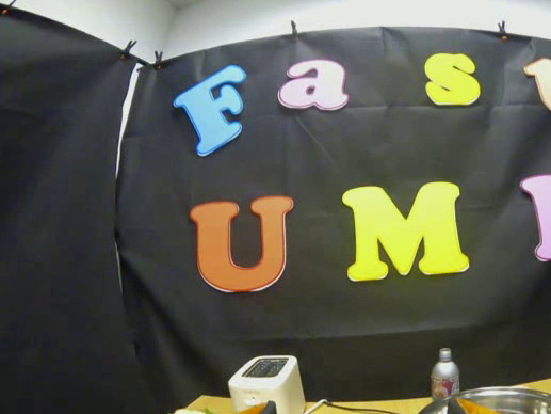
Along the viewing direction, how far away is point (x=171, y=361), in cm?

The range from the camera to point (x=171, y=361) is 92.5 centimetres.

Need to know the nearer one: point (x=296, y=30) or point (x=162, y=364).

For point (x=296, y=30) versus point (x=162, y=364), closer to the camera is point (x=162, y=364).

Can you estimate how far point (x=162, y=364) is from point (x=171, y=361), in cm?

The distance of point (x=171, y=361) from point (x=162, y=364) is about 3.4 centimetres.

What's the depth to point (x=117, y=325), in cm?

Relative to the camera, point (x=117, y=325) sits at a depth of 90.4 centimetres.

